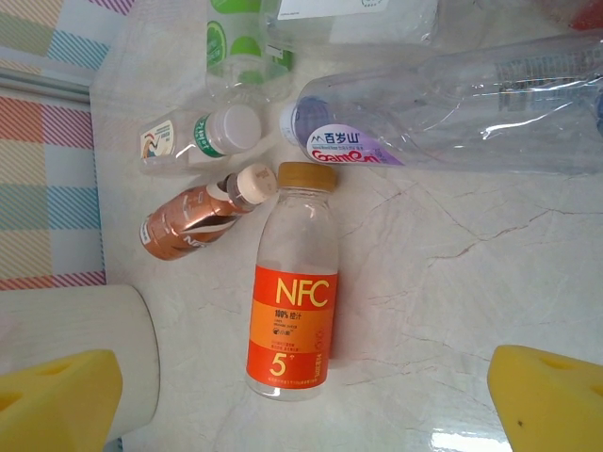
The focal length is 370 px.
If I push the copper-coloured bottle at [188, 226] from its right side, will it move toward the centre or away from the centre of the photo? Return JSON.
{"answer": "away from the centre"}
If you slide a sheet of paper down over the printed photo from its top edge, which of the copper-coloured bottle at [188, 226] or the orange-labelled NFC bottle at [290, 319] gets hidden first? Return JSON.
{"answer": "the copper-coloured bottle"}
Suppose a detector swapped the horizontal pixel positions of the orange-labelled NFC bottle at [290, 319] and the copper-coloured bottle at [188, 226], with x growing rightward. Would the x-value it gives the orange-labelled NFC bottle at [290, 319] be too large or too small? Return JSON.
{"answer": "too small"}
